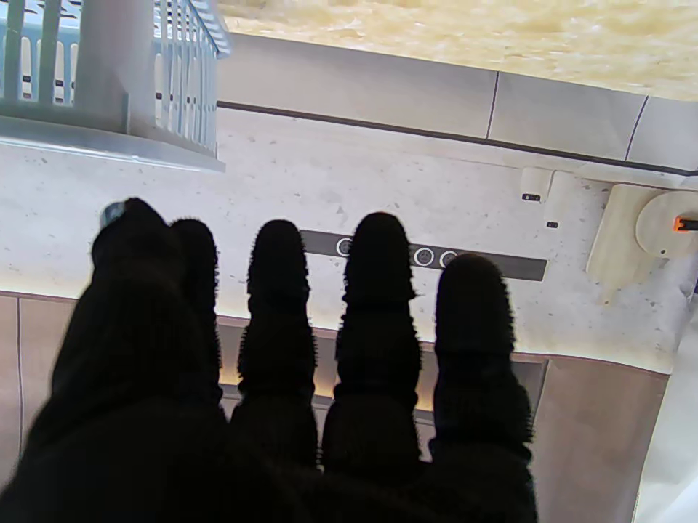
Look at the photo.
The camera's distance to the surface at [696, 163] comes out to 26 inches.
The camera's distance to the surface at [274, 46] comes out to 22 inches.
Between the surface at [251, 78] and the surface at [511, 148], the distance is 16 inches.
In camera coordinates, the surface at [661, 49] has a depth of 18 inches.
